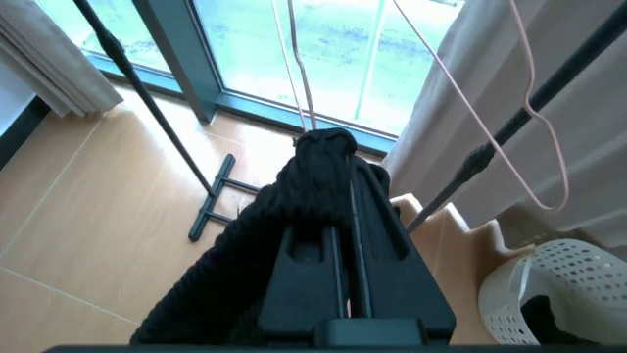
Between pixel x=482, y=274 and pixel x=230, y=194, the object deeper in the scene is pixel x=230, y=194.
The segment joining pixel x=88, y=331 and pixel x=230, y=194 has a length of 26.9 inches.
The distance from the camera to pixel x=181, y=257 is 47.3 inches.
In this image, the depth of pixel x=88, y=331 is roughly 43.0 inches.
